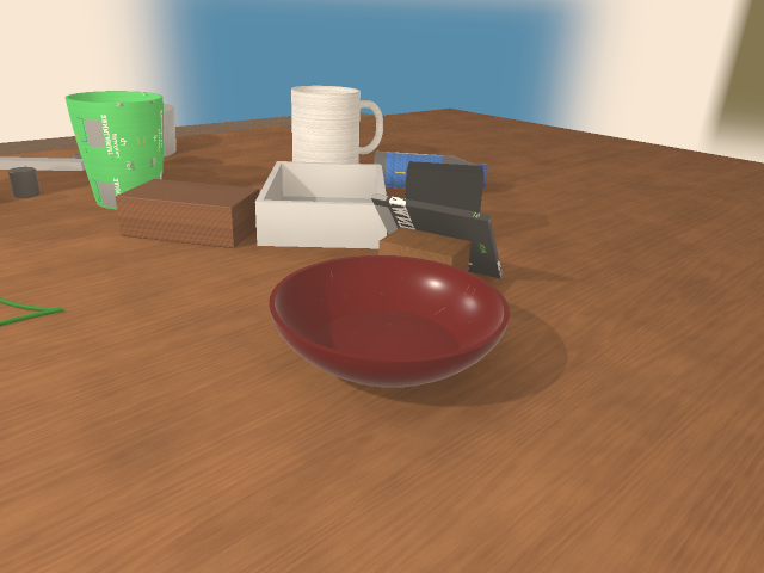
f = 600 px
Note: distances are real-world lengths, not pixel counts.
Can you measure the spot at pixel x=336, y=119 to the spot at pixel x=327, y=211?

26.3 cm.

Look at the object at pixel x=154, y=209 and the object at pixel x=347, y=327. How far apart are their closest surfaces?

14.8 cm.

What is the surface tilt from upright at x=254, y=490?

90°.

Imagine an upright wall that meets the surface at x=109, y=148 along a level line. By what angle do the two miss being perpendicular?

83°.

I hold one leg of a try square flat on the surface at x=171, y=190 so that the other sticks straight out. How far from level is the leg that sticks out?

90°.

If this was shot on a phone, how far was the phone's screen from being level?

66°.

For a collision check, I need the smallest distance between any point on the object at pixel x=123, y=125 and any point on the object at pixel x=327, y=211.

12.0 cm.

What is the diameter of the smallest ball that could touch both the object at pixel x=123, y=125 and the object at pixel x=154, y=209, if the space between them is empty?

2.9 cm.

